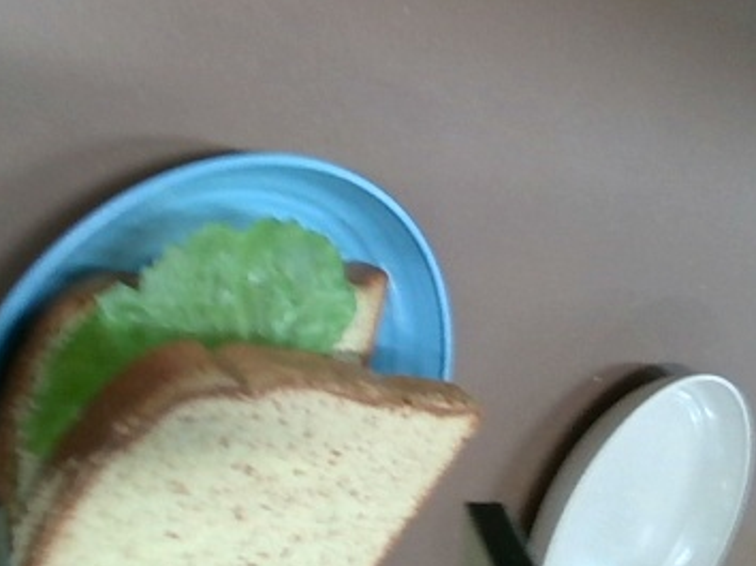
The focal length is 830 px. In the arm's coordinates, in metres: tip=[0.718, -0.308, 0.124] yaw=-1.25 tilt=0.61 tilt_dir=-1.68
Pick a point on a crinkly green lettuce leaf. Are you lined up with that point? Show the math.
Crinkly green lettuce leaf: pixel (265, 283)
Going straight down, the gripper lands at: (69, 332)
Gap right in the picture ≈ 0.066 m
Gap up in the picture ≈ -0.001 m
Picture right, in the arm's axes = (cos(yaw), sin(yaw)) = (cos(-1.25), sin(-1.25)) = (0.315, -0.949)
Picture up, in the arm's axes = (-sin(yaw), cos(yaw)) = (0.949, 0.315)
Move = gap right · picture right + gap up · picture up = 0.066 · (0.315, -0.949) + (-0.001) · (0.949, 0.315) = (0.020, -0.063) m
Goal = tip + move = (0.718, -0.308) + (0.020, -0.063) = (0.738, -0.371) m
Distance to move = √(0.020² + (-0.063)²) = 0.066 m
Lined up (within 0.02 m)? 0.066 ≥ 0.02, so no
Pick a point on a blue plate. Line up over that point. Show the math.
Blue plate: pixel (242, 186)
Going straight down, the gripper lands at: (69, 332)
Gap right in the picture ≈ 0.072 m
Gap up in the picture ≈ 0.027 m
Picture right, in the arm's axes = (cos(yaw), sin(yaw)) = (cos(-1.25), sin(-1.25)) = (0.315, -0.949)
Picture up, in the arm's axes = (-sin(yaw), cos(yaw)) = (0.949, 0.315)
Move = gap right · picture right + gap up · picture up = 0.072 · (0.315, -0.949) + 0.027 · (0.949, 0.315) = (0.048, -0.060) m
Goal = tip + move = (0.718, -0.308) + (0.048, -0.060) = (0.766, -0.368) m
Distance to move = √(0.048² + (-0.060)²) = 0.077 m
Lined up before moving (within 0.02 m)? 0.077 ≥ 0.02, so no
